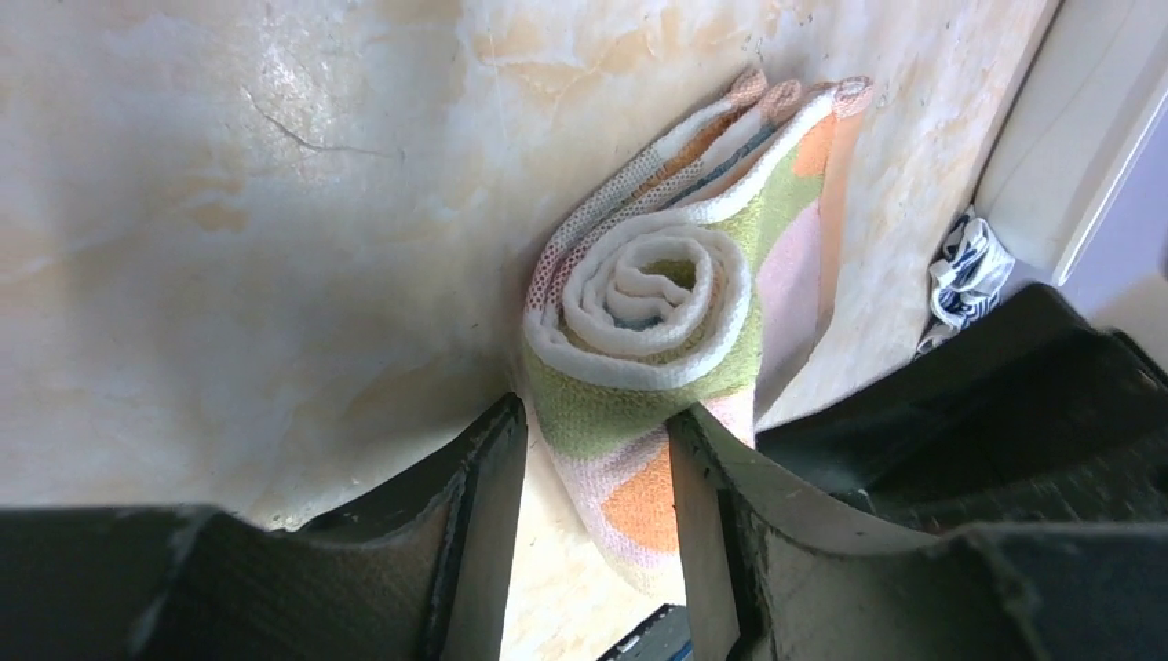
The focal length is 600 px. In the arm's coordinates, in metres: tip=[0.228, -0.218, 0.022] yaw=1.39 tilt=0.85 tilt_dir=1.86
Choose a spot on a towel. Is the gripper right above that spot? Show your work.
Towel: pixel (642, 316)
Where the gripper would land: (594, 407)
Offset right in the picture: about 0.004 m
Offset up in the picture: about 0.028 m
Picture right, in the arm's axes = (cos(yaw), sin(yaw)) = (cos(1.39), sin(1.39)) = (0.180, 0.984)
Picture up, in the arm's axes = (-sin(yaw), cos(yaw)) = (-0.984, 0.180)
Move = offset right * picture right + offset up * picture up = 0.004 * (0.180, 0.984) + 0.028 * (-0.984, 0.180) = (-0.027, 0.009) m
Goal = tip + move = (0.228, -0.218) + (-0.027, 0.009) = (0.201, -0.209) m
Length of the move = sqrt((-0.027)^2 + 0.009^2) = 0.028 m
Lined up (within 0.02 m)? 0.028 >= 0.02, so no
